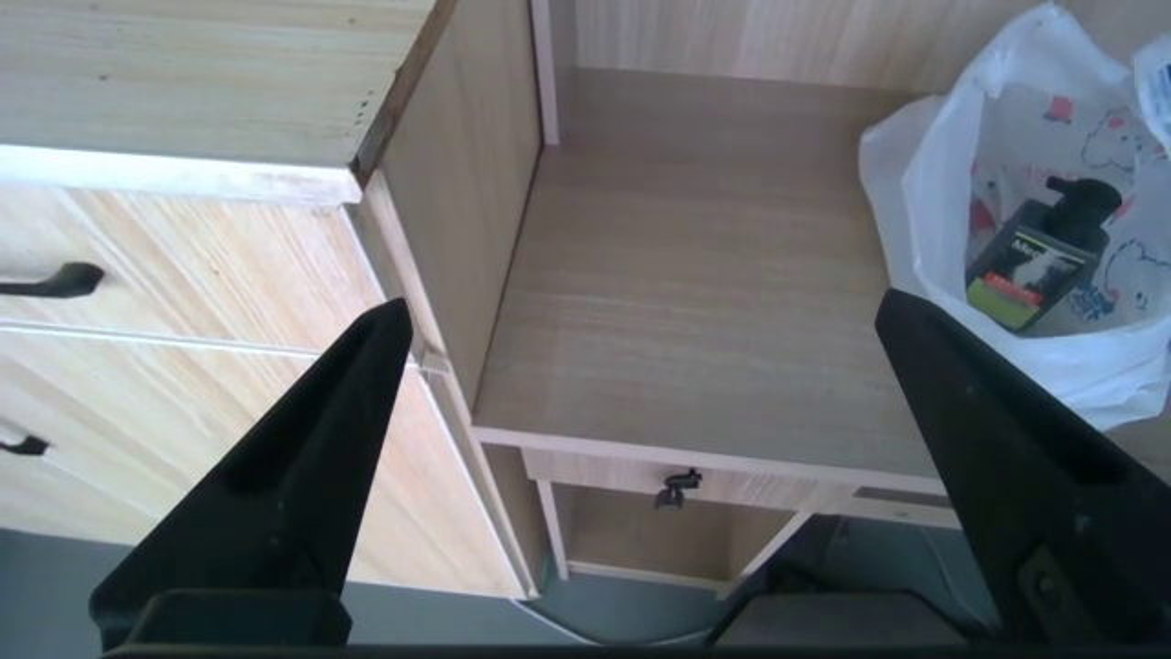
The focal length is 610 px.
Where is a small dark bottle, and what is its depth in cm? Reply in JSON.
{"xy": [1038, 259], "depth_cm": 44.8}
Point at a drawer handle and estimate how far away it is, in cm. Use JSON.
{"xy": [75, 280], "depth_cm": 31.3}
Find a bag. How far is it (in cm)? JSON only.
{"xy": [1038, 119], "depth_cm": 56.8}
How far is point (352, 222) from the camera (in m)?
0.264
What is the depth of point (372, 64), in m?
0.276
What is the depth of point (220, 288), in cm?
31.8
